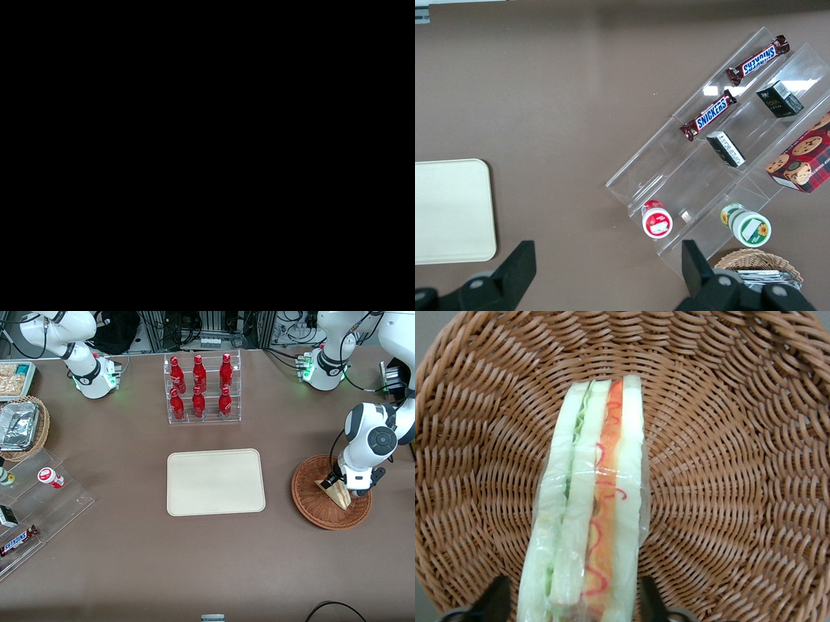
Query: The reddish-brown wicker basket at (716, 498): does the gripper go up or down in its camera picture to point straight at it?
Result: up
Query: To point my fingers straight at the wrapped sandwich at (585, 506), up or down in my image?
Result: up
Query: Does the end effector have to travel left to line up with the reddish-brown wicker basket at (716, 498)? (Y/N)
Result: N
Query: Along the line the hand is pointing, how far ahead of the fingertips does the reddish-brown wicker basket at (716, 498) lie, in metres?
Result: 0.053 m
